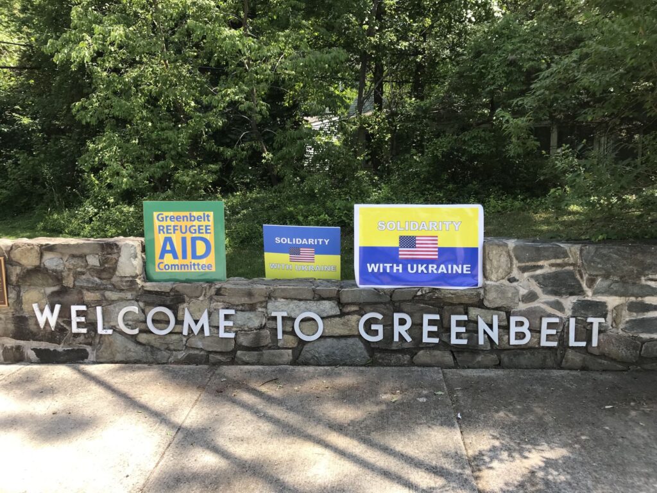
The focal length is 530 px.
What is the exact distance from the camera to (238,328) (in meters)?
4.41

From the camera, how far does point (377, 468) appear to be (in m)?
3.00

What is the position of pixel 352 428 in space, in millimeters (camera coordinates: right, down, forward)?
(156, 1179, 3418)

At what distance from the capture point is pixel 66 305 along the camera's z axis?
4.51 metres

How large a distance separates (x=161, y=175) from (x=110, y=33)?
264cm

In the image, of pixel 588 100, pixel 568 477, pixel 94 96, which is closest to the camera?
pixel 568 477

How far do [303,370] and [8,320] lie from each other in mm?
2593

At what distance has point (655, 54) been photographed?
3646 millimetres

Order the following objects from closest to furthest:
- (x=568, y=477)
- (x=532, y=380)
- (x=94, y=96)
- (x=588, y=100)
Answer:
1. (x=568, y=477)
2. (x=532, y=380)
3. (x=588, y=100)
4. (x=94, y=96)

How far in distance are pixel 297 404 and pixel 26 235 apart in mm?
8262

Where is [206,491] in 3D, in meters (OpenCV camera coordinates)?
(-0.66, 1.32, 2.85)

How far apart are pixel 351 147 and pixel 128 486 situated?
29.9ft

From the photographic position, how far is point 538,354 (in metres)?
4.25

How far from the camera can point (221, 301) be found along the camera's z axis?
14.4ft

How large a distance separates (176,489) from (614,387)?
3.12 meters

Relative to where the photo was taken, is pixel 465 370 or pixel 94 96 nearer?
pixel 465 370

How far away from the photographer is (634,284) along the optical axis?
13.3 feet

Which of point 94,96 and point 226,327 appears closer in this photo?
point 226,327

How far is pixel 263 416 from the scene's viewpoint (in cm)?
360

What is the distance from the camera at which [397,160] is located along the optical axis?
11781mm

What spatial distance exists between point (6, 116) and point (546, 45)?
42.5ft

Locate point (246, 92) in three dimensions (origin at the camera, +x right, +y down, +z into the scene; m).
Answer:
(-1.50, -2.79, 9.59)
